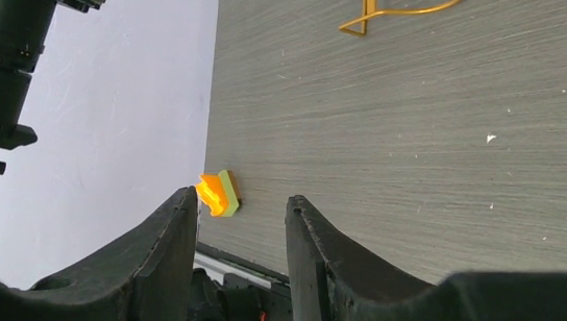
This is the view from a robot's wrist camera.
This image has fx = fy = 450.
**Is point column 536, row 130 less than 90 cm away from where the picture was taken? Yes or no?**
yes

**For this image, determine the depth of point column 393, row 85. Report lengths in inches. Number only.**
20.5

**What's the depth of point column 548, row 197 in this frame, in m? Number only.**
0.381

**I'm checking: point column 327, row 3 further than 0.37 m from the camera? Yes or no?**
yes

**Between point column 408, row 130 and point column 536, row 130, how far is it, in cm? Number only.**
13.3

